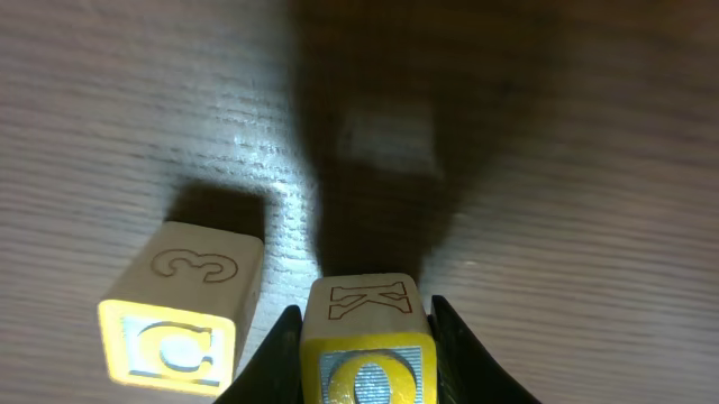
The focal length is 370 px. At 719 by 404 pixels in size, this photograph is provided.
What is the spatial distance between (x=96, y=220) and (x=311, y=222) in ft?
0.202

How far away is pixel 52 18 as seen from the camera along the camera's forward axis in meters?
0.077

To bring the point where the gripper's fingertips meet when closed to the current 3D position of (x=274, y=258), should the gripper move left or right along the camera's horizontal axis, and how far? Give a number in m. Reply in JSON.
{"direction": "left", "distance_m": 0.024}

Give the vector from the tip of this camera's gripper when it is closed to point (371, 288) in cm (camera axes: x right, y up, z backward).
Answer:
(0.4, 1.1, -0.3)

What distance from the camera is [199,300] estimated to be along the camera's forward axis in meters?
0.082

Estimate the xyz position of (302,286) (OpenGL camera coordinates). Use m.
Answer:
(-0.017, -0.027, -0.115)

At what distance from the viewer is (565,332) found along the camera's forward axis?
0.408 feet

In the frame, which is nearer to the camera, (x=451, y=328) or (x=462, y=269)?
(x=451, y=328)

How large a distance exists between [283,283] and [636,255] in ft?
0.350

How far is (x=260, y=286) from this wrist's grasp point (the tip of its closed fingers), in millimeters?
33

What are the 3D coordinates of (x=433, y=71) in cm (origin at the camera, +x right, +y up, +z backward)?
(1.7, 2.9, -8.2)

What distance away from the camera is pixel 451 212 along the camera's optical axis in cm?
10.1

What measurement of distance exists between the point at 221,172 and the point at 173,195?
0.016 metres

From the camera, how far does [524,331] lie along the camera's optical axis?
124mm

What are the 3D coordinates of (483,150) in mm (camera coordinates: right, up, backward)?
(32, 12, -92)

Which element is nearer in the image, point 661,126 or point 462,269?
point 661,126

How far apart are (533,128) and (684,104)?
0.115 ft

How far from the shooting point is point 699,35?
3.07 inches

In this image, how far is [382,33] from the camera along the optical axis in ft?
0.257

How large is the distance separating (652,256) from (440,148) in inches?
2.96

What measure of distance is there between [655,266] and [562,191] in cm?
4.4

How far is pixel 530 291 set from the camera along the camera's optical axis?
115 millimetres

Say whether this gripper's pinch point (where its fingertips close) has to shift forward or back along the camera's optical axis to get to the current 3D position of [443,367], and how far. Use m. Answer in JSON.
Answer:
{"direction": "back", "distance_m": 0.017}

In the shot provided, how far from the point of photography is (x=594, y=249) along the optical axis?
107 mm
